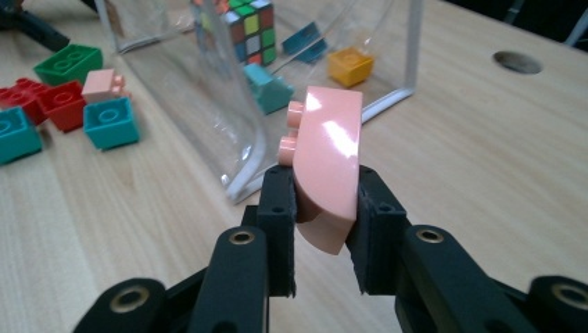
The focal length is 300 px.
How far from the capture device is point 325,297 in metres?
0.162

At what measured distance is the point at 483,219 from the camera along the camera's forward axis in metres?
0.197

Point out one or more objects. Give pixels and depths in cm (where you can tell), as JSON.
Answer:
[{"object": "clear bag", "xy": [210, 97]}, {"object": "glossy pink curved brick", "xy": [326, 158], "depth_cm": 8.1}]

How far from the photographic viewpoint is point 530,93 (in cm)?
29.3

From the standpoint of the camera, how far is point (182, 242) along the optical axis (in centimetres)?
18.2

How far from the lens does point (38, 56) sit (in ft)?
1.032

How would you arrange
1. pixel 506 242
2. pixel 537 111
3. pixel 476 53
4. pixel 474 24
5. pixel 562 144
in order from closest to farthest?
pixel 506 242 < pixel 562 144 < pixel 537 111 < pixel 476 53 < pixel 474 24

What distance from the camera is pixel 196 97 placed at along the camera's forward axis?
10.79 inches

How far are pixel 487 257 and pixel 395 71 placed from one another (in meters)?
0.202

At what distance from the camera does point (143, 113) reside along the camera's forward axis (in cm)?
25.9

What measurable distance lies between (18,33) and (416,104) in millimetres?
444

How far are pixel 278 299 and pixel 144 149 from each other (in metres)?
0.153

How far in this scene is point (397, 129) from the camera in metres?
0.253

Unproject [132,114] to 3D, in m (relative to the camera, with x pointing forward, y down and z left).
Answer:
(0.225, -0.040, 0.120)

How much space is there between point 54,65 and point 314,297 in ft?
0.953

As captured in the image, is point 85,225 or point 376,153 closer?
point 85,225

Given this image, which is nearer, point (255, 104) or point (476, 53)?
point (255, 104)

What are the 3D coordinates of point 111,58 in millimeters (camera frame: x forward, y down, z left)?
(315, -115, 191)
